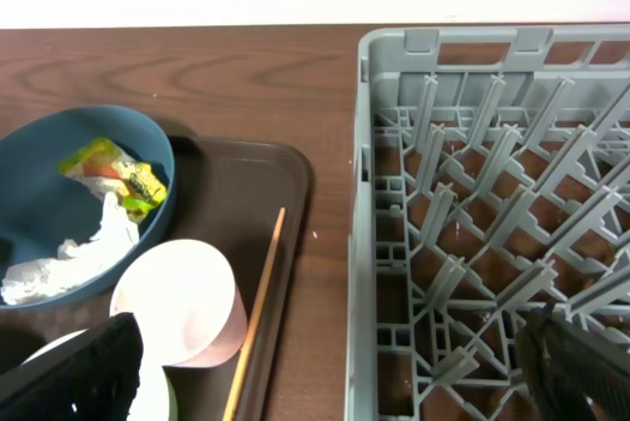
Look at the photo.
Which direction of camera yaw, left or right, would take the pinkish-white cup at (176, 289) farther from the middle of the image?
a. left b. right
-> b
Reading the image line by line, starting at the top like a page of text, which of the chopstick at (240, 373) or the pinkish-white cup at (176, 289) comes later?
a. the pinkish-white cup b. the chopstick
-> b
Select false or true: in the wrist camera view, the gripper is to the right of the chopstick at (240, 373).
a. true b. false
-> a
